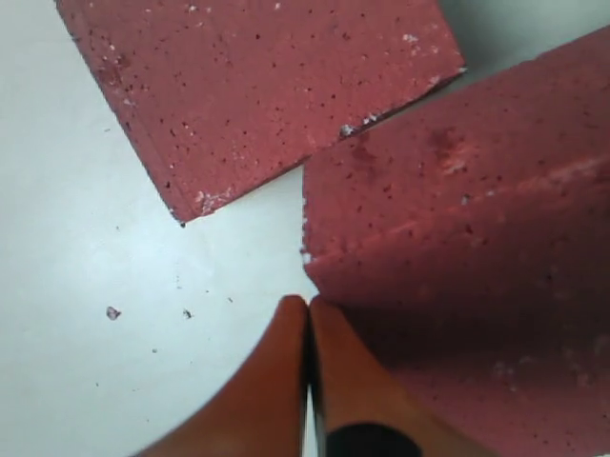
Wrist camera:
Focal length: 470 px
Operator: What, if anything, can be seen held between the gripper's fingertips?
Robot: Nothing visible
Operator: How much is the distance from point x=193, y=135 to the loose brick at x=457, y=285 (millimetres)? Number only.
Robot: 117
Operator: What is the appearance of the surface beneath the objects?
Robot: A smooth, pale surface with scattered crumbs
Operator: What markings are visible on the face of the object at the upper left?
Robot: Its red face is scattered with small pale specks and dark pits.
